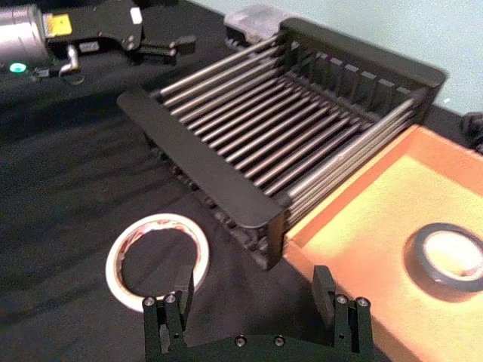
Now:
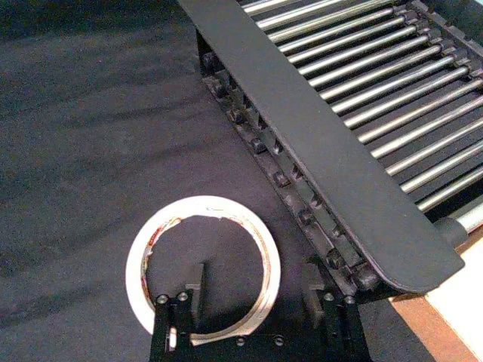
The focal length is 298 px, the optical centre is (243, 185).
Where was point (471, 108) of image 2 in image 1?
[332, 132]
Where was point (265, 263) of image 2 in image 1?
[198, 247]
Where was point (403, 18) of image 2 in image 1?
[283, 84]
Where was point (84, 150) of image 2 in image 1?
[72, 203]
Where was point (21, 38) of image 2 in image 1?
[22, 139]
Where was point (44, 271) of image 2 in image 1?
[50, 283]
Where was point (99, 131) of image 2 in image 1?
[82, 189]
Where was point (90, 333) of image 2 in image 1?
[84, 315]
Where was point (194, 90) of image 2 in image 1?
[146, 153]
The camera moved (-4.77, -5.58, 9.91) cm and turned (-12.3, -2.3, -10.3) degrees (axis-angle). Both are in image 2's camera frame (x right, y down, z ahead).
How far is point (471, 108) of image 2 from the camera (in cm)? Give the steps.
Match in image 1: (332, 132)
Lens distortion: small
With the camera's turn undone = (332, 132) rotated by (12.3, 2.3, 10.3) degrees = (366, 81)
Shift in x = 366 − 471 = -105 px
Pixels from centre = 366 − 243 = 123 px
Depth = (focal length × move right − pixels from centre × move ahead) ÷ shift = (298 × (-4.77) − 123 × 9.91) ÷ (-105) = (-1421.46 − 1218.93) ÷ (-105) = -2640.39 ÷ (-105) = 25.1 cm
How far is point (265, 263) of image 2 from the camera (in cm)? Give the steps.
Match in image 1: (198, 247)
Lens distortion: small
With the camera's turn undone = (198, 247) rotated by (12.3, 2.3, 10.3) degrees = (206, 175)
Shift in y = 175 − 263 = -88 px
Pixels from centre = 175 − 185 = -10 px
Depth = (focal length × move down − pixels from centre × move ahead) ÷ shift = (298 × (-5.58) − (-10) × 9.91) ÷ (-88) = (-1662.84 − (-99.1)) ÷ (-88) = -1563.74 ÷ (-88) = 17.8 cm
